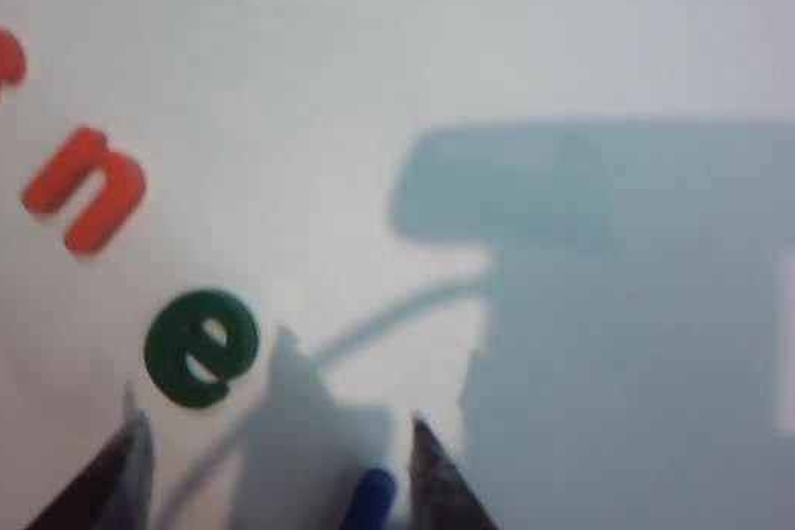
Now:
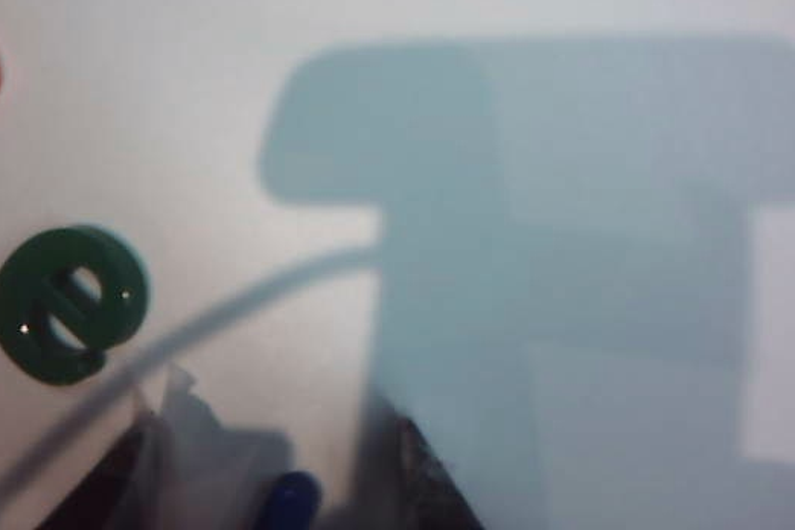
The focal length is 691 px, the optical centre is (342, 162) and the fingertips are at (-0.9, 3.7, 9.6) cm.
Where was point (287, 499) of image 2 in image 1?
[373, 489]
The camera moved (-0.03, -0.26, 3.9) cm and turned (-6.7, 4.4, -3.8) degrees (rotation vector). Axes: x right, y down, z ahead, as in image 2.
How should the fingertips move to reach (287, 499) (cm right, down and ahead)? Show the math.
Match in image 1: (373, 489)
Lens distortion: small
Corrected for the turn = (373, 489) rotated by (6.7, -4.4, 3.8) degrees = (302, 395)
Parallax in y = 395 - 499 = -104 px
Pixels from centre = 395 - 162 = 233 px
Depth = (focal length * move down - pixels from centre * move ahead) / parallax = (691 * (-0.26) - 233 * 3.9) / (-104) = (-179.66 - 908.7) / (-104) = -1088.36 / (-104) = 10.5 cm
Right of the camera = (x - centre x) * depth / focal length = (287 - 342) * 10.5 / 691 = -0.8 cm
Down from the camera = (y - centre y) * depth / focal length = (499 - 162) * 10.5 / 691 = 5.1 cm
Offset = (right, down, depth) - fingertips = (-0.8, 5.1, 10.5) - (-0.9, 3.7, 9.6) = (0.1, 1.4, 0.9) cm
Would the fingertips close on that exact spot? maybe
